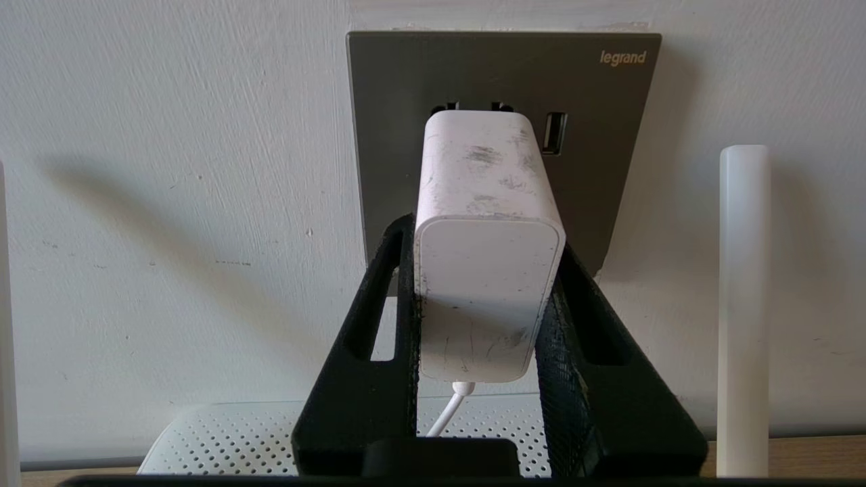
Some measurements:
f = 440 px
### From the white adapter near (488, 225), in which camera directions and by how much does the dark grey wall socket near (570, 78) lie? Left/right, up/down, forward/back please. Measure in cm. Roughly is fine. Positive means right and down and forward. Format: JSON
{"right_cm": 3, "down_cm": -4, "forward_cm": 4}

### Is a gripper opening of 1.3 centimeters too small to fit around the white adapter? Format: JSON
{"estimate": true}

